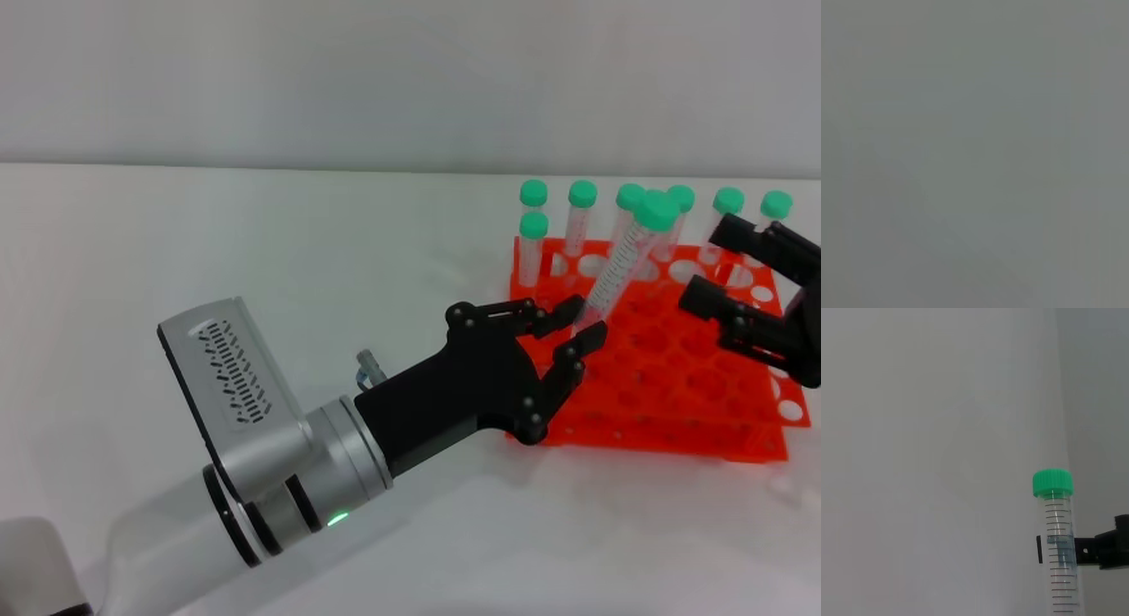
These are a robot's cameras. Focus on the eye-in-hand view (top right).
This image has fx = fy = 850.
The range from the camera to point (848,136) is 100.3 cm.
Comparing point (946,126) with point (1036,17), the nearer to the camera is point (1036,17).
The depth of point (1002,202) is 74.7 cm.
